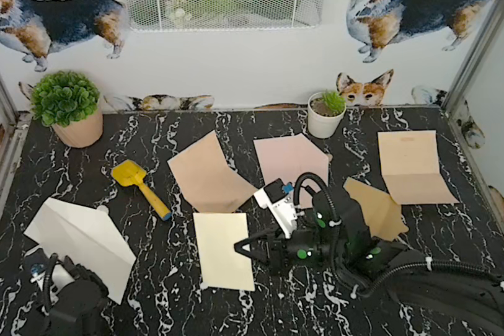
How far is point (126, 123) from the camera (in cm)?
122.1
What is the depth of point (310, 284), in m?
0.932
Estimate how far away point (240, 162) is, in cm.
113.5
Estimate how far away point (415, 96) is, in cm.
127.1
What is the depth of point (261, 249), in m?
0.984
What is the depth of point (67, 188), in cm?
109.0
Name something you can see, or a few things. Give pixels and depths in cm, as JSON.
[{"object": "green plant in terracotta pot", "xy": [66, 102], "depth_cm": 103.6}, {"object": "small plant in white pot", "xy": [326, 108], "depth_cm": 113.1}, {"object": "yellow toy shovel", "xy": [129, 173], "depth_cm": 108.9}]
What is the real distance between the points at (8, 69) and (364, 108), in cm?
93.7
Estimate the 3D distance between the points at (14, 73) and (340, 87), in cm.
84.2
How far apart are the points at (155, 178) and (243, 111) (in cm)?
31.6
